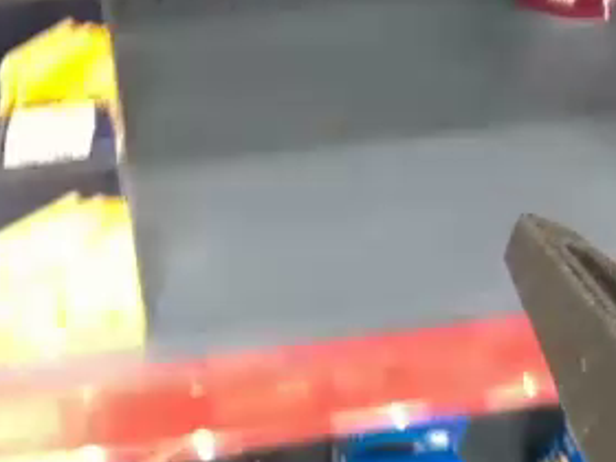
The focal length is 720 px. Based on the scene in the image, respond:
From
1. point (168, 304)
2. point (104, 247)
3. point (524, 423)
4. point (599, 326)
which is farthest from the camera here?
point (524, 423)

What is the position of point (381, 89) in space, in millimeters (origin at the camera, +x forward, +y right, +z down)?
(459, 42, -86)

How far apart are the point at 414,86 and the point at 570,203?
12.1 cm

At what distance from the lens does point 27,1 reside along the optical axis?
0.33 metres

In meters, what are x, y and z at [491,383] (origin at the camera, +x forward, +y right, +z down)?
(0.348, 0.083, 0.071)

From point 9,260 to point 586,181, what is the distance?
0.30m

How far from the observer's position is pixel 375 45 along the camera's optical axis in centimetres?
49.3

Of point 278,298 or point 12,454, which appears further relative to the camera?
point 278,298

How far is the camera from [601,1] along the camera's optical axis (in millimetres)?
512

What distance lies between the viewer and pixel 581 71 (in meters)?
0.48

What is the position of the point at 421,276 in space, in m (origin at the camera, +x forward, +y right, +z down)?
(0.353, 0.051, 0.022)

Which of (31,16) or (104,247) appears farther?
(31,16)

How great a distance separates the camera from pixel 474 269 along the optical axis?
14.12 inches

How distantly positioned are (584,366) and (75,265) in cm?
21.5

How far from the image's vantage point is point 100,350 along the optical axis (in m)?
0.31

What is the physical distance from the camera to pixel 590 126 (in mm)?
443

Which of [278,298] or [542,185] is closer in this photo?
[278,298]

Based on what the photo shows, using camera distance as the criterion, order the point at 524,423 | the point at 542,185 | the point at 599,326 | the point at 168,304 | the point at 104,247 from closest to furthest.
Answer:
the point at 599,326, the point at 104,247, the point at 168,304, the point at 542,185, the point at 524,423

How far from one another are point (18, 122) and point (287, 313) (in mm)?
147

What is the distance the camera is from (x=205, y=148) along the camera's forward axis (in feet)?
1.34

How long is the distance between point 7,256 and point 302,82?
0.810 feet

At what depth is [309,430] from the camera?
0.33m

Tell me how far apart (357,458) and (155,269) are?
334mm
